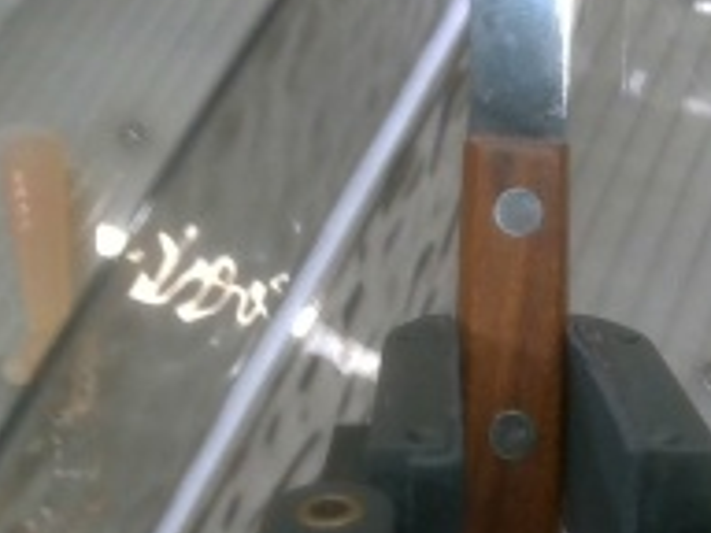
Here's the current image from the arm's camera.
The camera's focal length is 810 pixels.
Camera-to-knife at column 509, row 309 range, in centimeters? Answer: about 8.3 cm
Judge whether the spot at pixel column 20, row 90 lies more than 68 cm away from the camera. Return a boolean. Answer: false
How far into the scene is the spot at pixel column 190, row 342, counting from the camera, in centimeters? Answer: about 19.9 cm
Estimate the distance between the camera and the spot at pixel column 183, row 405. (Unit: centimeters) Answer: about 20.8 cm
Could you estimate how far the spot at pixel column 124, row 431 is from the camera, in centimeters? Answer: about 18.8 cm
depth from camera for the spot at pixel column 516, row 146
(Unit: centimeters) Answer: about 8.5 cm
